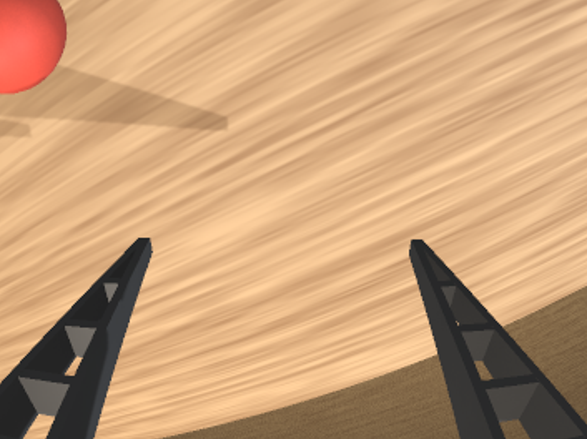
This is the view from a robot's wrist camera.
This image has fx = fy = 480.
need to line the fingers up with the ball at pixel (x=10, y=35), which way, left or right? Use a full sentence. The ball at pixel (x=10, y=35) lies to the gripper's left.
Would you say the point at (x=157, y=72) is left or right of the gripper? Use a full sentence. The side of the gripper that the point at (x=157, y=72) is on is the left.
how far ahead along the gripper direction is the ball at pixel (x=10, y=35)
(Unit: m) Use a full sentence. Projected onto the approach axis, the distance from the fingertips to the ball at pixel (x=10, y=35) comes to 0.032 meters.
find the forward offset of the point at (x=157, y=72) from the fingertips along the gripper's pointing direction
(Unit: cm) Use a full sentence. Depth-wise, along the approach, the point at (x=157, y=72) lies in front of the fingers by 8.8 centimeters.
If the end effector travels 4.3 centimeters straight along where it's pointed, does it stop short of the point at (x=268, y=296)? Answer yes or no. Yes.
